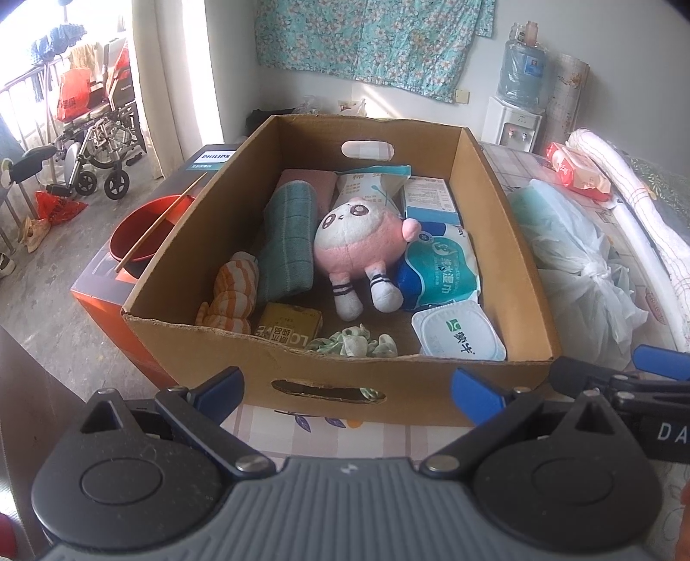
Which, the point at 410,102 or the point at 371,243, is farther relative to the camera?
the point at 410,102

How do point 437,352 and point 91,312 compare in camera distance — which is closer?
point 437,352

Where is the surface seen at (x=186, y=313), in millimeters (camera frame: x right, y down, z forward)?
(-136, 15, 247)

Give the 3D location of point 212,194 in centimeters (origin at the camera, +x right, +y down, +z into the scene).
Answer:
(-13.0, -9.7, 27.8)

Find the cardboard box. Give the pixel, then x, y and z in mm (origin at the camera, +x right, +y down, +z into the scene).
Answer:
(302, 371), at (-27, 45, 187)

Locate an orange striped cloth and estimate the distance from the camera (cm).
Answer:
(231, 298), 26.9 cm

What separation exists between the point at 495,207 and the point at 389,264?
0.117 metres

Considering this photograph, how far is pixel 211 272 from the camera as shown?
286 millimetres

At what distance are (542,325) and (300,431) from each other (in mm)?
193

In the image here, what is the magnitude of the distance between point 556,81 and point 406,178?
1.767m

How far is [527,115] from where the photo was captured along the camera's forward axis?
4.563 feet

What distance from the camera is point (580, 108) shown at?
1.384m

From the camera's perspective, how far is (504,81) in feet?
4.445

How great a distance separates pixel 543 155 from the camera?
1.596 metres

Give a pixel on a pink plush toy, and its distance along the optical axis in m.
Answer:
(360, 242), 0.291 m

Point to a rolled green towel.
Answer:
(287, 242)

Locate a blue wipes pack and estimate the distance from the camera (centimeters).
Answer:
[440, 270], 29.8 centimeters

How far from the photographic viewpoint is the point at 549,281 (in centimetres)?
25.6

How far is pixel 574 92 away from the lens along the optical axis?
1.247m

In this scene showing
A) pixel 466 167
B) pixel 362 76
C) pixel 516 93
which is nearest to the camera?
pixel 466 167

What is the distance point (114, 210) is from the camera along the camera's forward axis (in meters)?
1.340

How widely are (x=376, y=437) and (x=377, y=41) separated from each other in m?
1.971

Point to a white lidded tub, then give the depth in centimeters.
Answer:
(457, 335), 23.3 centimeters
